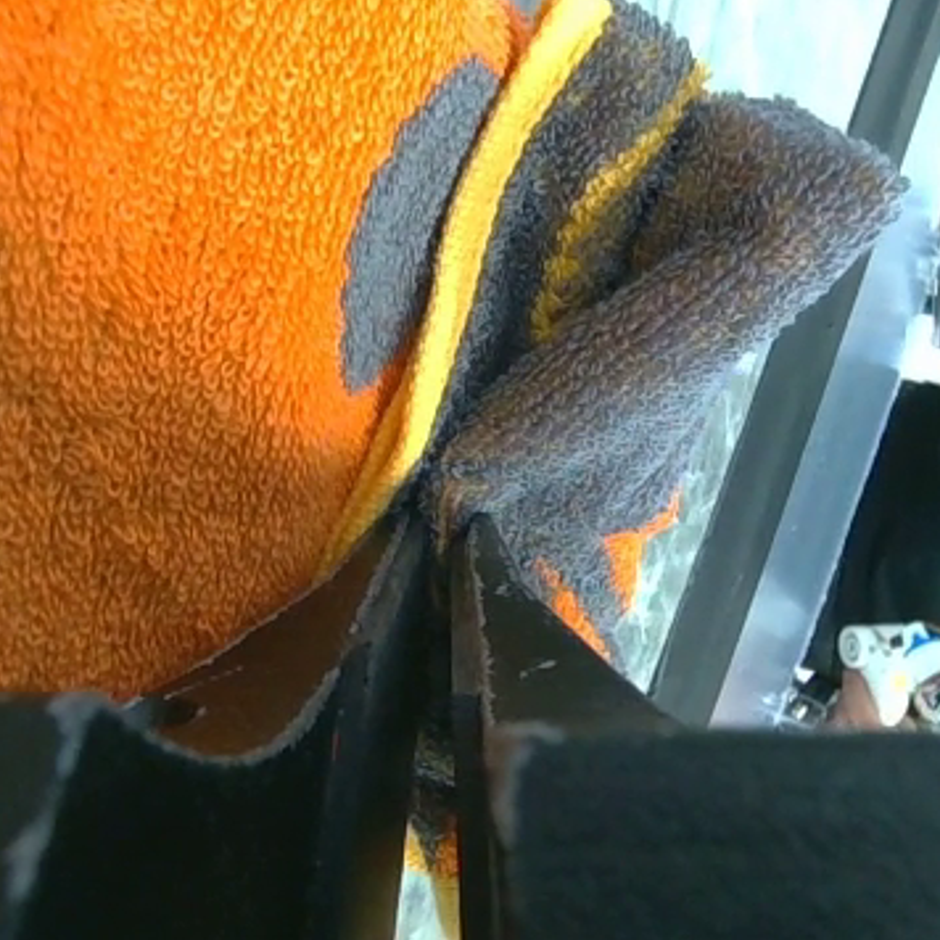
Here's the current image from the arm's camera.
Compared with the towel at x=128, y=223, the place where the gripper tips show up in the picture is lower.
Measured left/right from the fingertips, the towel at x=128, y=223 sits 0.023 m left.
